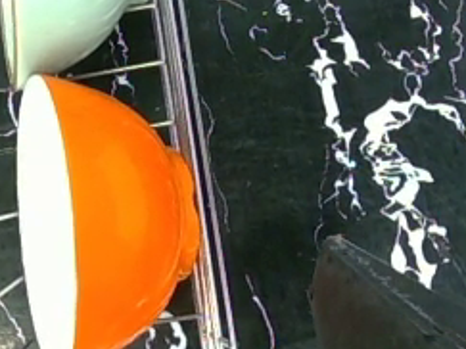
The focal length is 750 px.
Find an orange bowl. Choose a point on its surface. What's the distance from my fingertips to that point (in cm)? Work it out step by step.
Where the fingertips would meet: pixel (117, 255), depth: about 14.9 cm
Orange bowl: pixel (104, 188), depth: about 25.4 cm
Forward = object depth - fingertip depth = 25.4 - 14.9 = 10.5 cm
Right of the fingertips: about -0.6 cm
Down from the fingertips: about -0.9 cm
Total distance = sqrt(forward^2 + right^2 + down^2) = sqrt(10.5^2 + (-0.6)^2 + (-0.9)^2) = 10.6 cm
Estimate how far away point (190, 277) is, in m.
0.36
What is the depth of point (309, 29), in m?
0.37
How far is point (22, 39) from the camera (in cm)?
28.1
